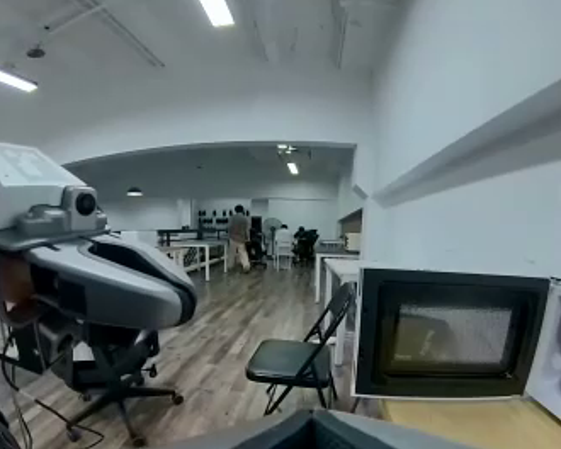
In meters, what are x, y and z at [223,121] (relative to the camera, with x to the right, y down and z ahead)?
(-0.778, -1.410, 3.526)

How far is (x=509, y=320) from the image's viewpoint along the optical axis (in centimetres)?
33.1

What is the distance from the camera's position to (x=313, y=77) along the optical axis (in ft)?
11.056

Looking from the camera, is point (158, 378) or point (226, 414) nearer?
point (226, 414)

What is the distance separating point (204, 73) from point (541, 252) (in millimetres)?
4181

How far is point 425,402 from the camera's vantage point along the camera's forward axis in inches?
13.64

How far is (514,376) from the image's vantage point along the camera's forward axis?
0.303m

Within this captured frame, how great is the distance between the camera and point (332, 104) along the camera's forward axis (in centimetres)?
334.0

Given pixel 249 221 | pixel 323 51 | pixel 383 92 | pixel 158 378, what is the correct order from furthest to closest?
pixel 249 221, pixel 323 51, pixel 383 92, pixel 158 378

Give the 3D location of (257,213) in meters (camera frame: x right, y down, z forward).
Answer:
(-0.467, -0.229, 5.308)

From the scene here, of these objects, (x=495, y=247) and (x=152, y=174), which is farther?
(x=152, y=174)

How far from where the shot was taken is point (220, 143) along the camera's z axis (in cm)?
358.1

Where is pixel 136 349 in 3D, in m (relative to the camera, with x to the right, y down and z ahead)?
(-0.706, 0.559, 1.059)

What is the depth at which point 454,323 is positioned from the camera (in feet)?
1.180

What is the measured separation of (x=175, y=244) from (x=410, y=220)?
434.6 cm

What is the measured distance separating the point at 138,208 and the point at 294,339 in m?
4.606

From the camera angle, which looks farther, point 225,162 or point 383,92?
point 225,162

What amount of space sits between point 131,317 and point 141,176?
603.2 centimetres

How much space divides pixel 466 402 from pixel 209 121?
12.789 feet

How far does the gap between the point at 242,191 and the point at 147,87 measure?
2458 millimetres

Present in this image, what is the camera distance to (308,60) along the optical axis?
338.0 cm

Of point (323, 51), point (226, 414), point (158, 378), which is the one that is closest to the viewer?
point (226, 414)

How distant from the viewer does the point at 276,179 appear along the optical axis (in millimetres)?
5135
